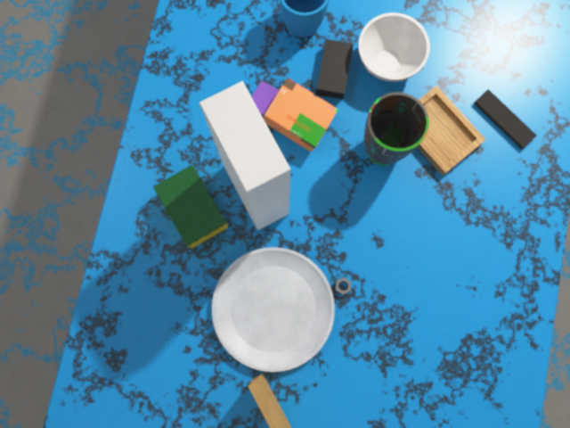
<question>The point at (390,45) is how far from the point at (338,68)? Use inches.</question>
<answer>3 in</answer>
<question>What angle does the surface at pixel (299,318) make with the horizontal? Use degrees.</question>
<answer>0°</answer>
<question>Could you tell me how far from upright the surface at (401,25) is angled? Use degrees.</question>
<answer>21°</answer>
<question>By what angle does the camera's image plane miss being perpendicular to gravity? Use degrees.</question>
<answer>10°</answer>
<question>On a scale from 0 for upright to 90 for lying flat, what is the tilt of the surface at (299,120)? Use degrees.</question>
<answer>80°</answer>
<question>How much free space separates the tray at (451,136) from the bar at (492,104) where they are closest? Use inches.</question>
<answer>1 in</answer>
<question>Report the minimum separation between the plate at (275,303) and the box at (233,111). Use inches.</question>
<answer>1 in</answer>
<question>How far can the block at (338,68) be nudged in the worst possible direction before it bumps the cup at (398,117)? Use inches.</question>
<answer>2 in</answer>
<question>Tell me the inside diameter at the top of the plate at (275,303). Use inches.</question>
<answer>6 in</answer>
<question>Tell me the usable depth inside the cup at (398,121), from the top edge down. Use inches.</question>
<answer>4 in</answer>
